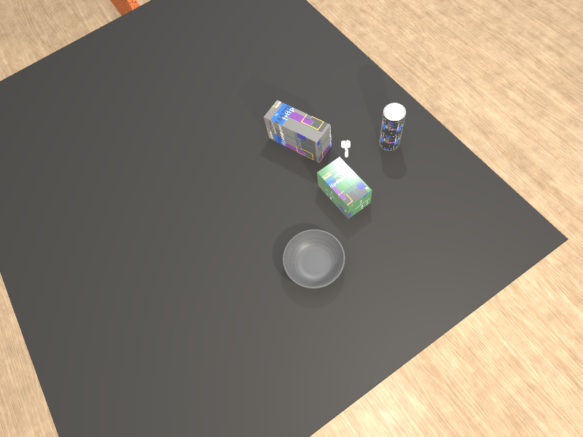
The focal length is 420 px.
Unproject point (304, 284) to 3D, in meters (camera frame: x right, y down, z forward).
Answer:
(0.029, 0.150, 0.957)

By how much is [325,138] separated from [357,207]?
0.197 metres

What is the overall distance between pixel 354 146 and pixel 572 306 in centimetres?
116.6

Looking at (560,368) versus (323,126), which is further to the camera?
(560,368)

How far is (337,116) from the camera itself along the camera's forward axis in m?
1.171

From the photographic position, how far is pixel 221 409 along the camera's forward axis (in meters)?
0.891

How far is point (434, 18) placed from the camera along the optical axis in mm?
2313

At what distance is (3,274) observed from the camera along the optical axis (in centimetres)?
108.2

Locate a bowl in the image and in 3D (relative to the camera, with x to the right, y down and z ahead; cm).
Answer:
(313, 258), at (5.3, 9.6, 100.2)

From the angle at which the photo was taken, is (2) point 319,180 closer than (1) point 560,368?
Yes

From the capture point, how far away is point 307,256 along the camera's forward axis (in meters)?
1.006

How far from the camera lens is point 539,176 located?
1.857 meters

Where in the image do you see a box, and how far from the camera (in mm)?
(344, 187), 1000 mm

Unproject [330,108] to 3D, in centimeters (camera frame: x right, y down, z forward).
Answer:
(11.0, -31.1, 118.6)

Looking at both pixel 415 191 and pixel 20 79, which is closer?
pixel 415 191

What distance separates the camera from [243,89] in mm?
1250

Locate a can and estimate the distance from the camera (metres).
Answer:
[392,126], 1.009 metres

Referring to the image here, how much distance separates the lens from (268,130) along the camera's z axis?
1.126 meters

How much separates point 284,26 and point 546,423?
63.65 inches

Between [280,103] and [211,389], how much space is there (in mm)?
708
